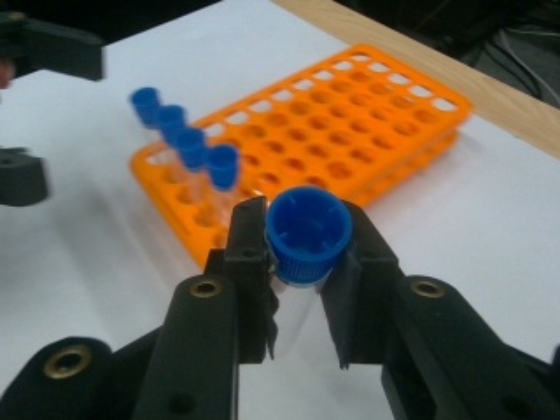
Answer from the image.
Report the depth value at the spot at pixel (282,111). About 29.6 cm.
i need the depth for the tube near (307,240) Approximately 9.1 cm.
Could you work out the distance between the tube near (307,240) and the spot at pixel (184,315)? I get 3.8 cm.
Depth of the spot at pixel (202,35) from the viewer? Close to 46.4 cm.
How far off is the spot at pixel (443,305) from whoever took this picture? Its depth is about 6.7 cm.
Which object lies further away from the lens, the spot at pixel (184,315) or the spot at pixel (377,53)? The spot at pixel (377,53) is the more distant one.
Hey, which is nearer the camera, the spot at pixel (198,352) or the spot at pixel (527,158)? The spot at pixel (198,352), it seems.
